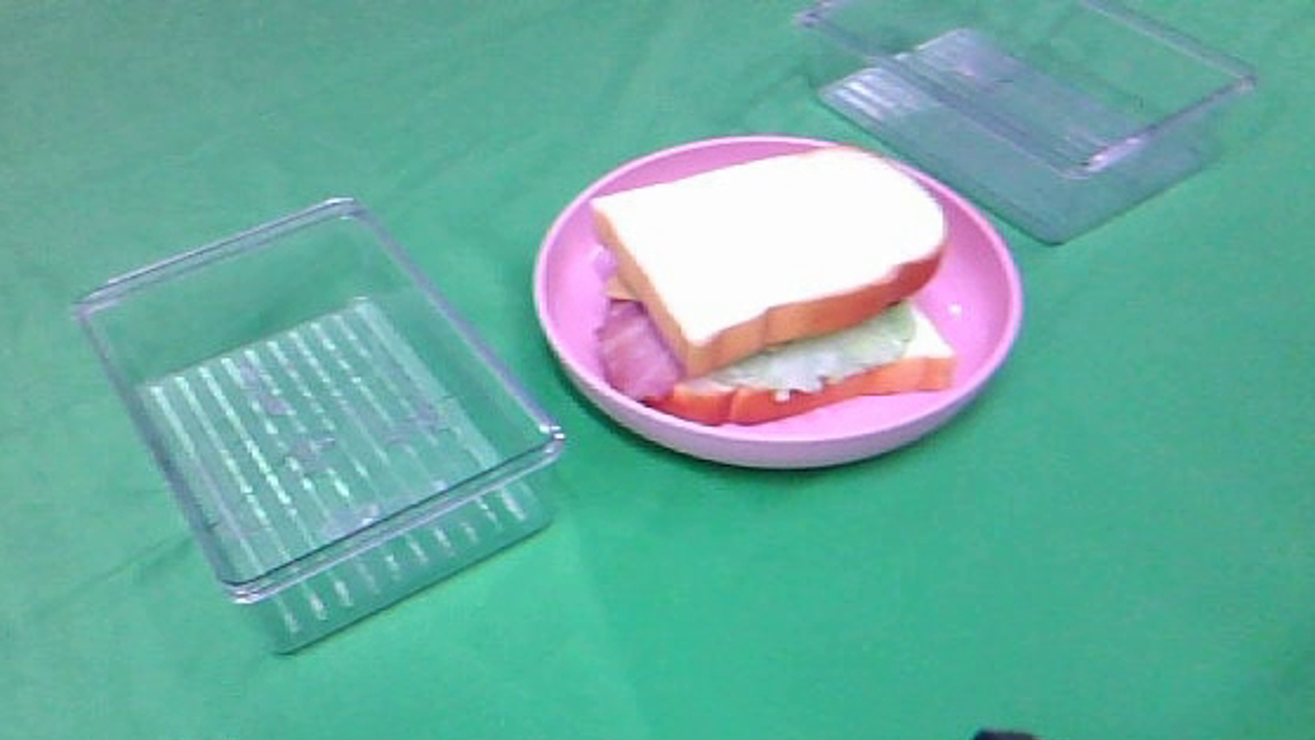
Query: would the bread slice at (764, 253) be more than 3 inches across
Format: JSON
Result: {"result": true}
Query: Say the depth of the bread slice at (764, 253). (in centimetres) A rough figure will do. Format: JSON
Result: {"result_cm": 48}
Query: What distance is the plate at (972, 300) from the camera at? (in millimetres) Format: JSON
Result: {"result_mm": 516}
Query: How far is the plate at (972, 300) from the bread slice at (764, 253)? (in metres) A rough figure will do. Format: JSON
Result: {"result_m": 0.10}
